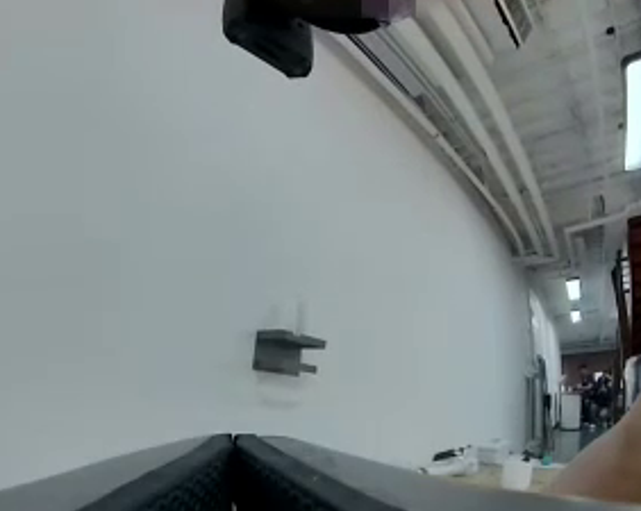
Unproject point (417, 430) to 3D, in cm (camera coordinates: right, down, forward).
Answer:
(49.5, 82.8, 157.0)

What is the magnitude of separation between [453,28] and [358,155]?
35.95 inches

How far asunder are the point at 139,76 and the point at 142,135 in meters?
0.193

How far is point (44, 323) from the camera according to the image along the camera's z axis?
0.485 meters

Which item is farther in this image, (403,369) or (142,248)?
(403,369)

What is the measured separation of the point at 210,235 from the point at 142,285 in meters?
0.239

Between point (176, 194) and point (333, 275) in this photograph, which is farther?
point (333, 275)

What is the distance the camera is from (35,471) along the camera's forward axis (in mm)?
403

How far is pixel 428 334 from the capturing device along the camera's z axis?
1849 mm

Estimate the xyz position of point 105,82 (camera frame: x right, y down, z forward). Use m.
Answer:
(-0.511, -0.447, 0.686)

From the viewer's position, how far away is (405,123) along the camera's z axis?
91.99 inches

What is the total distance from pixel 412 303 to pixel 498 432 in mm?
2165

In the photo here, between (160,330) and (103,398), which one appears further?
(160,330)

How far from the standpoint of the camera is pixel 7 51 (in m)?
0.493

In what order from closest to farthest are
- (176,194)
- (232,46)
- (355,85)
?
1. (176,194)
2. (232,46)
3. (355,85)

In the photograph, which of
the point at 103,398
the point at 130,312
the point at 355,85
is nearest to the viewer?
the point at 103,398

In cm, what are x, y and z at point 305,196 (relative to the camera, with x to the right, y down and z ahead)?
(-4.9, -21.1, 121.7)

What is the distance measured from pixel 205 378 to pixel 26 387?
399mm

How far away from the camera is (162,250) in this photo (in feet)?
2.377

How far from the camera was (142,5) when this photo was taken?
827 mm

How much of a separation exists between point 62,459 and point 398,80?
2496 millimetres

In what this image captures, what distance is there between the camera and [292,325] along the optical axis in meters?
1.015

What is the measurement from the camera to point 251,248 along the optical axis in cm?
95.1
